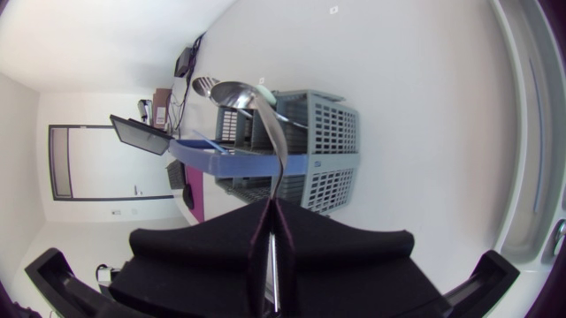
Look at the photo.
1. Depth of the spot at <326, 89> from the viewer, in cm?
31.5 cm
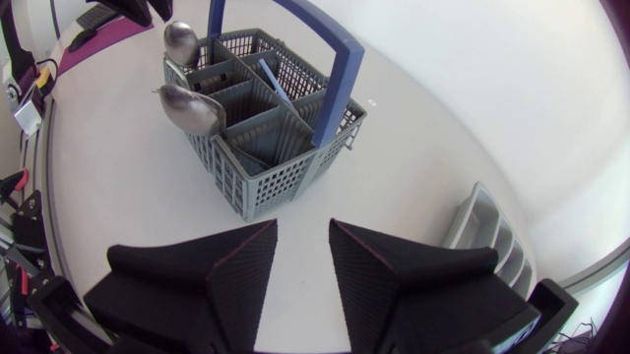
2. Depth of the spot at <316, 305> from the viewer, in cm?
21.9 cm
